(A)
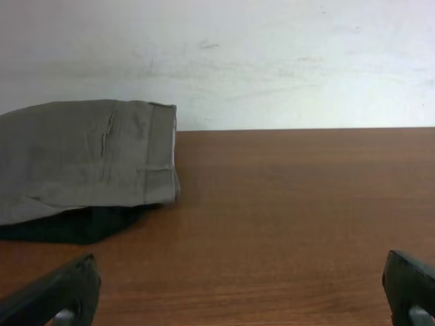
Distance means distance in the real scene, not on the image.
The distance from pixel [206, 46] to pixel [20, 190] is 377 millimeters.
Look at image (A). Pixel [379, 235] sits 340 millimeters from the camera.
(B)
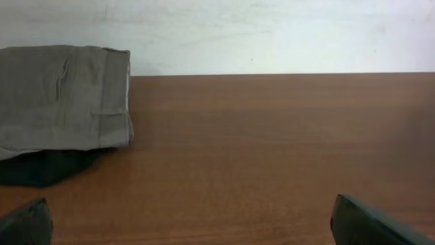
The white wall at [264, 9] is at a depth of 570 millimeters.
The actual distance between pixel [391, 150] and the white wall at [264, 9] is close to 334 millimeters.
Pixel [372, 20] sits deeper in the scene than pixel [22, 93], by 204 millimeters.
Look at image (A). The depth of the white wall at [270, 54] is 554 millimeters.
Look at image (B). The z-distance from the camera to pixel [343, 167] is 395 millimeters.
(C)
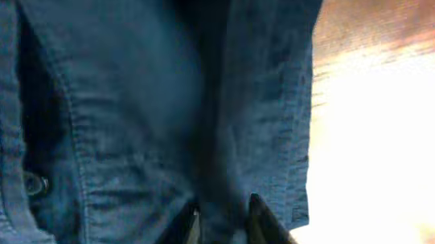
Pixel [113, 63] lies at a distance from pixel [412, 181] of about 295 millimeters.
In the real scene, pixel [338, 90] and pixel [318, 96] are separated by 18 millimeters, point to point.
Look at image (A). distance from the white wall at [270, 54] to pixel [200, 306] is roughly 455 millimeters
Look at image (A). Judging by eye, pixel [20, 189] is 398 millimeters from the camera.
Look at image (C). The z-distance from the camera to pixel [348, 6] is 190 millimeters.
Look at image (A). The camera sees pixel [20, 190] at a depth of 397 millimeters.
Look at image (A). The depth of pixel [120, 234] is 374 millimeters.
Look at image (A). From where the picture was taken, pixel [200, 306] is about 279 millimeters away.
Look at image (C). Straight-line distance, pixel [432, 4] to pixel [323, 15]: 91 millimeters.
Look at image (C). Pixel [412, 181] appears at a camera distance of 252 millimeters.
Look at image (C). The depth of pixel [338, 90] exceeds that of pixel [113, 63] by 28 millimeters.
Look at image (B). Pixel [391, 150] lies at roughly 431 millimeters from the camera.
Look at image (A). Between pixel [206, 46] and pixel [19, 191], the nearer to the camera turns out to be pixel [19, 191].
